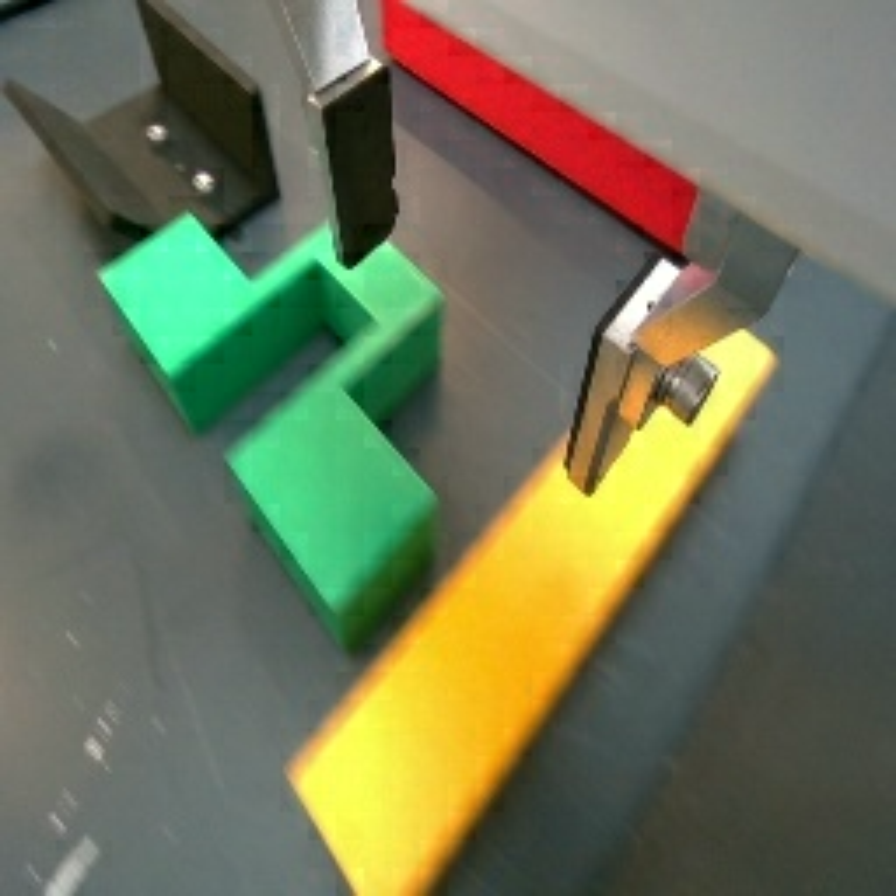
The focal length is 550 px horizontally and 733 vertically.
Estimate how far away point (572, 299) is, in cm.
27.0
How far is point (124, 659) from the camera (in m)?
0.191
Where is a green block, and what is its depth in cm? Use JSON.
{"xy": [344, 512], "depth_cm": 18.3}
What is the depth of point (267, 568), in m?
0.207
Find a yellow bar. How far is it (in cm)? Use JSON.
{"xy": [397, 778], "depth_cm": 14.2}
